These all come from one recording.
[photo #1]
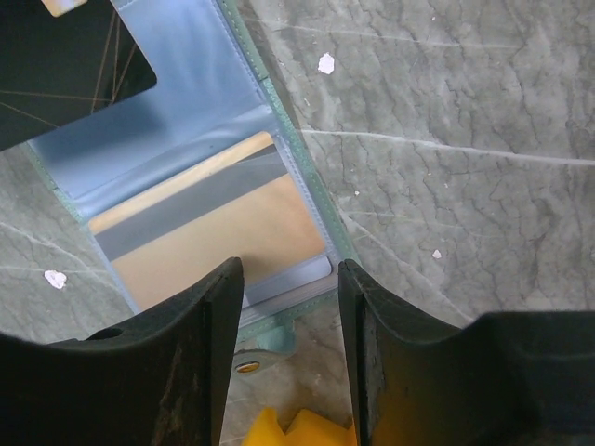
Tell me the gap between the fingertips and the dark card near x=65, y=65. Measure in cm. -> 9.9 cm
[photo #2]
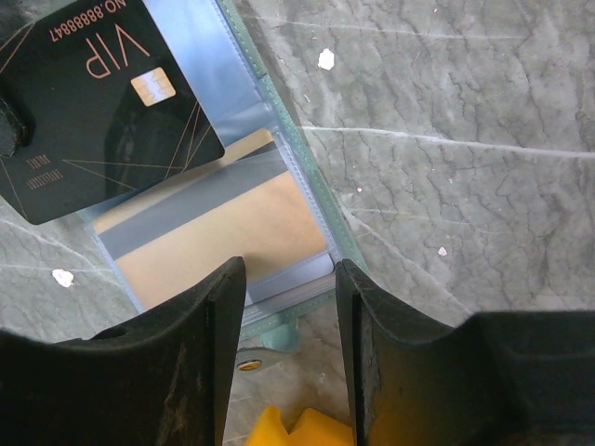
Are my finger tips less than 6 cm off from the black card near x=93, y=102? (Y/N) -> N
